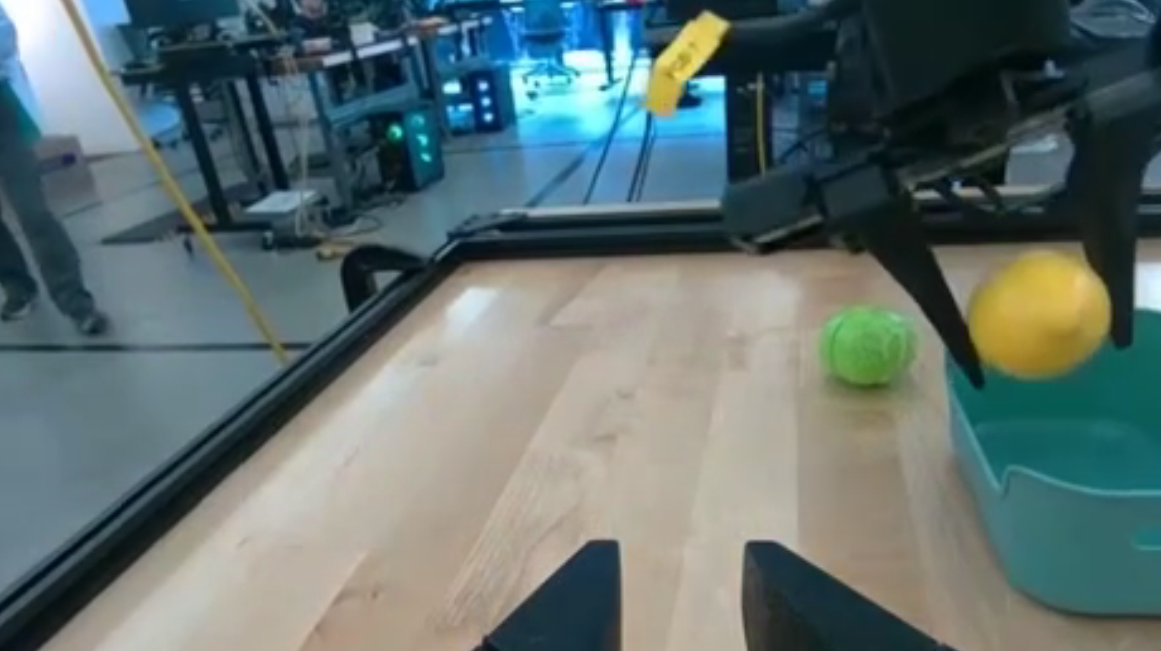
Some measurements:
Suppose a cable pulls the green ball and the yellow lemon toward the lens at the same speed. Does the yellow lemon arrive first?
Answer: yes
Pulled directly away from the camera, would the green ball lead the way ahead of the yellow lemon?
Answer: yes
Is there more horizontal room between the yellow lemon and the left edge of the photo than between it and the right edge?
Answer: yes
